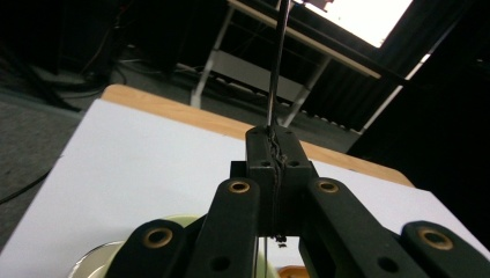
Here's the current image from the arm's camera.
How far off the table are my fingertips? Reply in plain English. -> I'd estimate 164 mm.
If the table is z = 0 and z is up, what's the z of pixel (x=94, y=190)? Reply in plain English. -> It's 0 mm up.
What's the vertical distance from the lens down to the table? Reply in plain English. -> The camera is at 221 mm.
